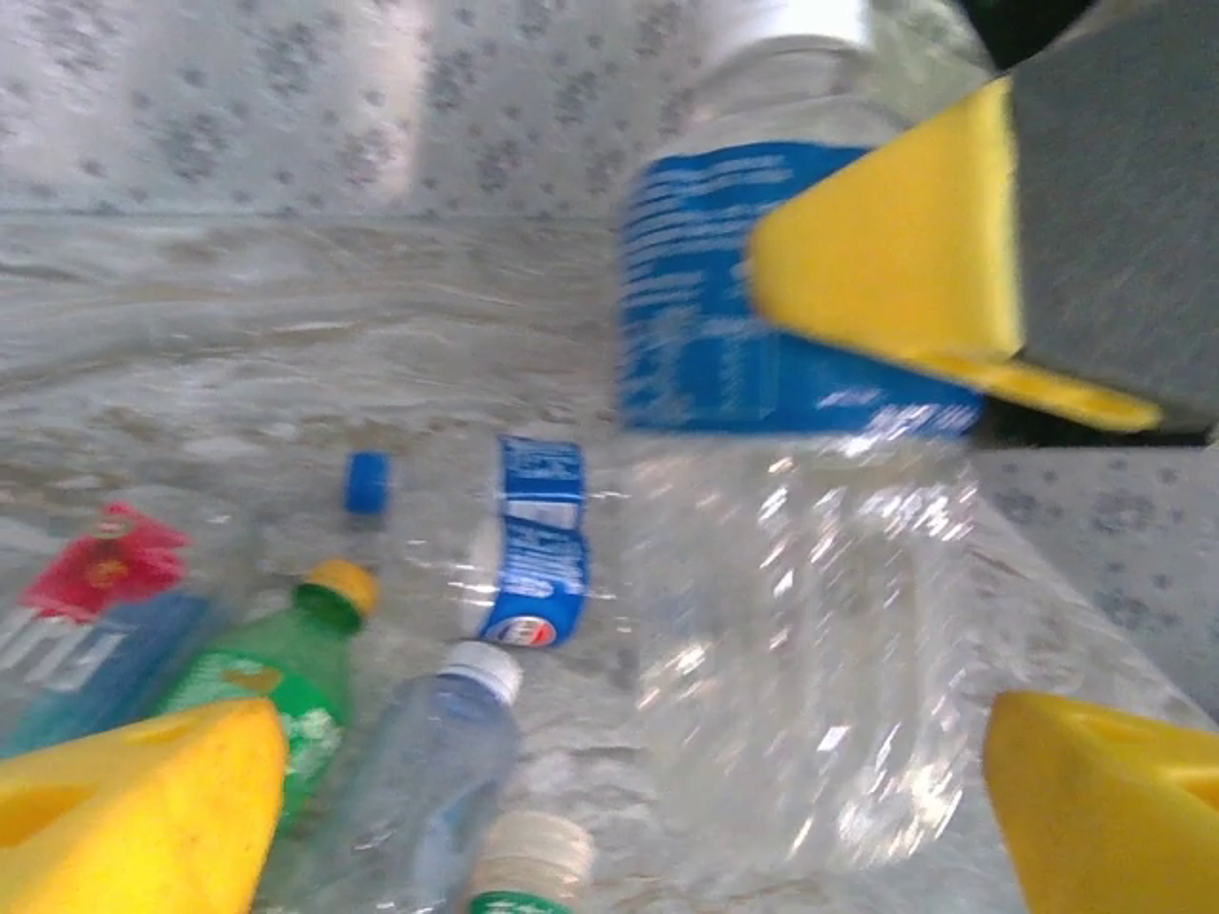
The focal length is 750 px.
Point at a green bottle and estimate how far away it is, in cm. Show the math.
Position in the image: (290, 657)
Opposite edges: (242, 624), (348, 723)
Apparent span = √((348 − 242)² + (723 − 624)²) = 145 px
Real span ≈ 5.1 cm
Distance = focal length × real span / apparent span = 750 × 5.1 / 145 = 26.4 cm
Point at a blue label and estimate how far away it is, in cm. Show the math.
Position in the image: (543, 570)
Opposite edges: (527, 645), (549, 528)
Apparent span = √((549 − 527)² + (645 − 528)²) = 119 px
Real span ≈ 5.3 cm
Distance = focal length × real span / apparent span = 750 × 5.3 / 119 = 33.4 cm
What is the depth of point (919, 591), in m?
0.127
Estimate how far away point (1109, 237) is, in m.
0.091
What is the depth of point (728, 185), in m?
0.121
